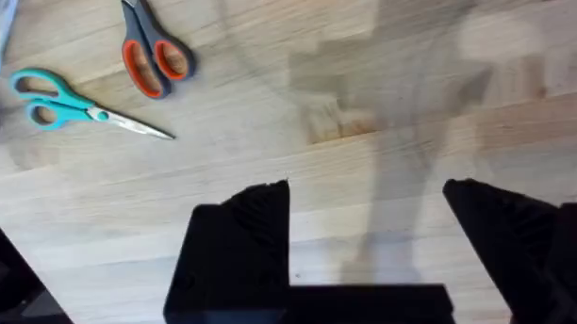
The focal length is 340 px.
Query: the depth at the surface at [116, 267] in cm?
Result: 56.5
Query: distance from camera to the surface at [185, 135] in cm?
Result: 42.6
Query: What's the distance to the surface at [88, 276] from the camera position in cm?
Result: 59.0
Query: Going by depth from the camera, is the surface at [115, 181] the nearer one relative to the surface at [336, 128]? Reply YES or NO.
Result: NO
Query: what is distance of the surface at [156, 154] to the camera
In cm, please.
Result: 44.8
